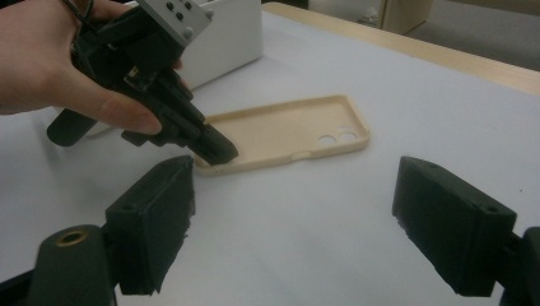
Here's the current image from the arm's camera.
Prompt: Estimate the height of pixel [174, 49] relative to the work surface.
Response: About 11.4 centimeters

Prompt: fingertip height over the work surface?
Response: About 10.6 centimeters

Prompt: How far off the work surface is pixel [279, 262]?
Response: About 0.0 centimeters

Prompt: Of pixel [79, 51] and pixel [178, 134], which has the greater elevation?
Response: Pixel [79, 51]

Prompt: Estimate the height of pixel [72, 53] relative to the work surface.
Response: About 12.2 centimeters

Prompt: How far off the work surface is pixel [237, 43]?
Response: About 3.7 centimeters

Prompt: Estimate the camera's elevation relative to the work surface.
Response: About 19.2 centimeters

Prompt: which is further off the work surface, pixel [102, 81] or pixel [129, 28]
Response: Pixel [129, 28]

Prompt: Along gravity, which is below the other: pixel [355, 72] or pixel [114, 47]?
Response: Pixel [355, 72]

